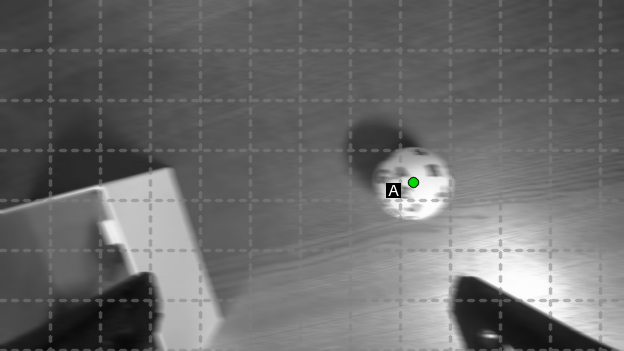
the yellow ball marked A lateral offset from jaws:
right 3.3 inches
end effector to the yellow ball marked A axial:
6.5 inches
